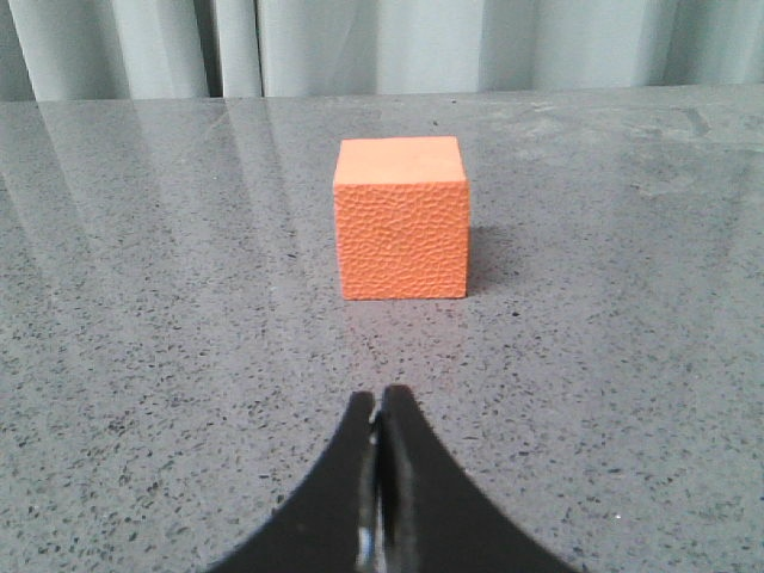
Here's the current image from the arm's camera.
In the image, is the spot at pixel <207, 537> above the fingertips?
No.

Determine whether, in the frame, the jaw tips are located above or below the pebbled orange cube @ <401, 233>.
Below.

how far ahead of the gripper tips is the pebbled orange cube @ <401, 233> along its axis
Roughly 6.0 in.

